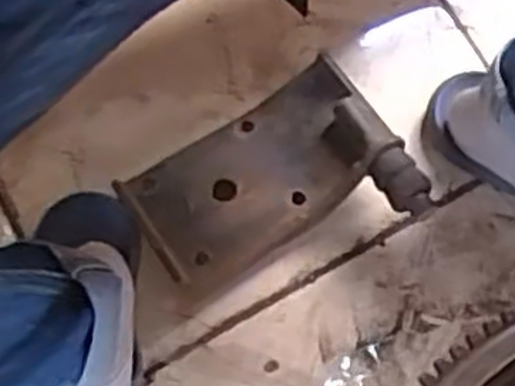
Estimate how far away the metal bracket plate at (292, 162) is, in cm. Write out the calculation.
Edges: (162, 267), (386, 123)
True size ≈ 20.6 cm
Size in pixels = √((386 - 162)² + (267 - 123)²) = 266 px
Focal length ≈ 910 px
Depth = focal length · true size / size in pixels = 910 · 20.6 / 266 = 70.5 cm
